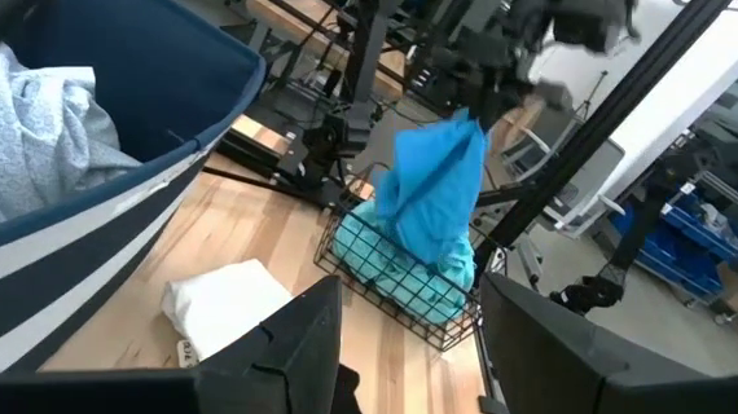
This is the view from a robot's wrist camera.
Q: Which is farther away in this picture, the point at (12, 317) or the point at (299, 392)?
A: The point at (12, 317).
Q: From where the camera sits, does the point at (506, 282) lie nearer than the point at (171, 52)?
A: Yes.
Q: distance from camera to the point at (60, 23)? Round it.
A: 41 cm.
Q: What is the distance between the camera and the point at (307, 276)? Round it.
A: 60 cm.
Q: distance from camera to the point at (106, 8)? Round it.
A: 40 cm.
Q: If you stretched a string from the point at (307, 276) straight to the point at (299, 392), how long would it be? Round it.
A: 54 cm.
